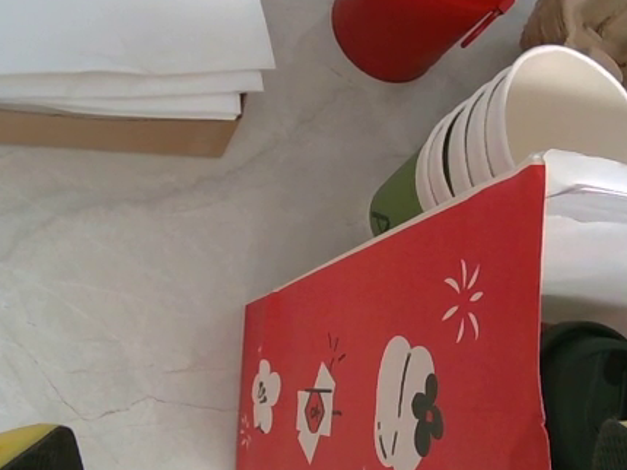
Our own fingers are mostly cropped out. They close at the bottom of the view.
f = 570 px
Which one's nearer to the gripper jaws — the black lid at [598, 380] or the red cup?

the black lid

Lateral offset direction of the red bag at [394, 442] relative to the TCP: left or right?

right

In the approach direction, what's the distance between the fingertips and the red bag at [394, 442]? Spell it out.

two inches

